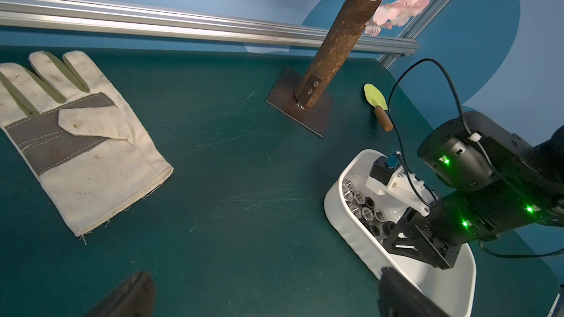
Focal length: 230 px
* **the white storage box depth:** 365 millimetres
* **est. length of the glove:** 221 millimetres
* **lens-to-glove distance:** 295 millimetres
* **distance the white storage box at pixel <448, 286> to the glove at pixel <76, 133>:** 585 millimetres
